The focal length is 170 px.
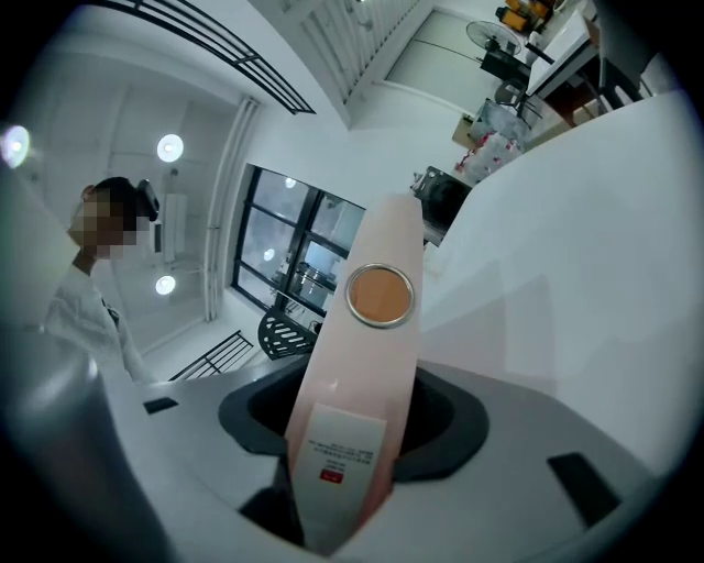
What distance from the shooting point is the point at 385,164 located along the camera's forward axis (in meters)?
2.442

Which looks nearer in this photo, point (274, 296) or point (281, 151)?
point (281, 151)

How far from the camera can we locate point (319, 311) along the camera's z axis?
3914 millimetres

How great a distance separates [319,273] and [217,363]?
3.817 metres

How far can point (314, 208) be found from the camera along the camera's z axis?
3232 mm

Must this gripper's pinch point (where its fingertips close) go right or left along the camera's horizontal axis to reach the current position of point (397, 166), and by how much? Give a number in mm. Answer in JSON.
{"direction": "right", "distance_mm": 739}

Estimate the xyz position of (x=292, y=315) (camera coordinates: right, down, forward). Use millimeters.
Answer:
(-1622, 1041, 4213)

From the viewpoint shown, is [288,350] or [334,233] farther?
[334,233]

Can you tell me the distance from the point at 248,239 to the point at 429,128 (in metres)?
4.710

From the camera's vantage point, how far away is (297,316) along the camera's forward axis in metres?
4.163

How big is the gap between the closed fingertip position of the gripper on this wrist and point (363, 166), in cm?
311.1

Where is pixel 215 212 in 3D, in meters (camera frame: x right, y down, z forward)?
(-3.304, -1.513, 3.169)

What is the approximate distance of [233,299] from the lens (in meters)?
4.278

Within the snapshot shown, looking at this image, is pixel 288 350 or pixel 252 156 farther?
pixel 252 156

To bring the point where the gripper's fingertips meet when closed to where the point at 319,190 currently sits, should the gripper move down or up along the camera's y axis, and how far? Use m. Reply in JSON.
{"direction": "up", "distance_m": 1.755}

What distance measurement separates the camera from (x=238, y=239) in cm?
400.9

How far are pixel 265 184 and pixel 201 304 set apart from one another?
4570 millimetres

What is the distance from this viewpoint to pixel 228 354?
3.843 meters

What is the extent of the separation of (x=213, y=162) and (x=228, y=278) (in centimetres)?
325.5

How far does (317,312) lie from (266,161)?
364.1cm

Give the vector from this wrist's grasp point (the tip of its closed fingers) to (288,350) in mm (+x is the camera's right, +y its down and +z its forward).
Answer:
(-152, 131, 271)

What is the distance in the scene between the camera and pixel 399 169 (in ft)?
7.918

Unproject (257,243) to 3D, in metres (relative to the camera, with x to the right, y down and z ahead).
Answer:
(-2.443, -0.832, 3.899)

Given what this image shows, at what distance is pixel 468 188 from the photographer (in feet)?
4.946

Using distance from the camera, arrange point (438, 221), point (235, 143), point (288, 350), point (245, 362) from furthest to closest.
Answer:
point (245, 362) > point (235, 143) > point (438, 221) > point (288, 350)

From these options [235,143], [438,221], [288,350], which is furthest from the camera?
[235,143]

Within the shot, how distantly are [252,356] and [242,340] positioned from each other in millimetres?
830
